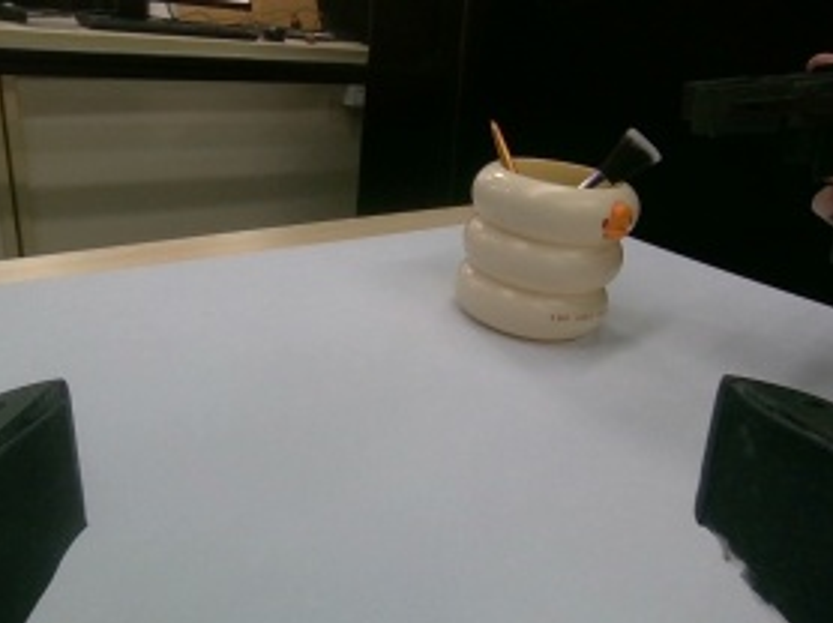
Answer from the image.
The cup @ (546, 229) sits 379 mm from the camera.
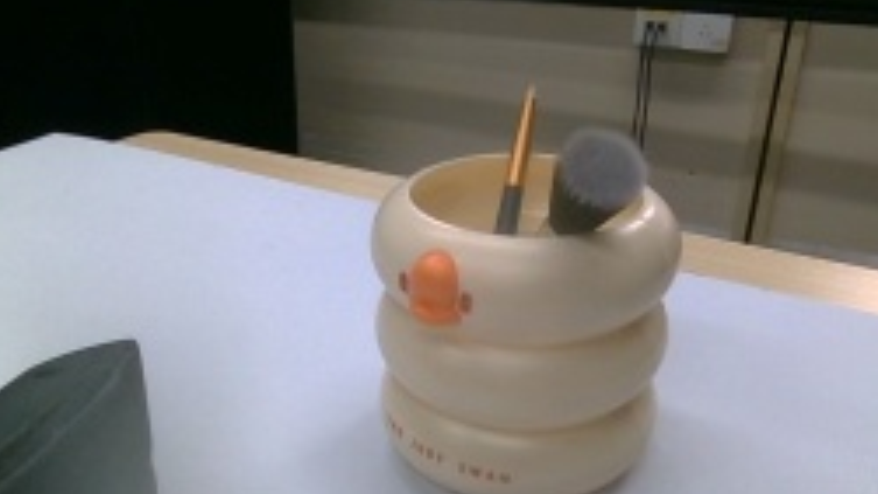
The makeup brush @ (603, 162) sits 202 mm from the camera.
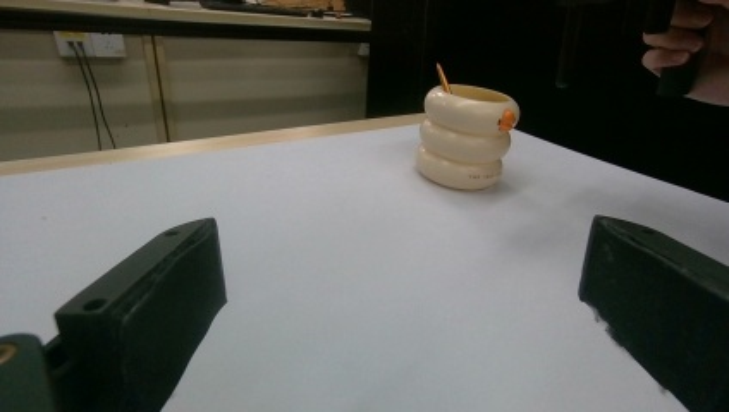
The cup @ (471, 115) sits 369 mm from the camera.
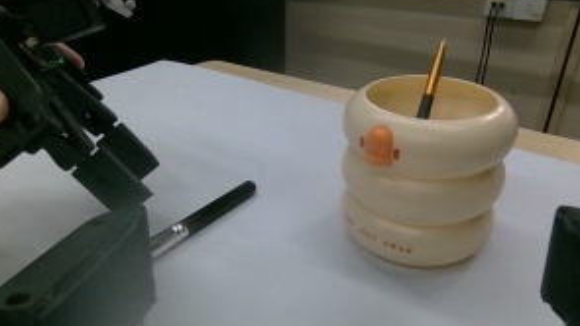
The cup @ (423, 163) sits 225 mm from the camera.
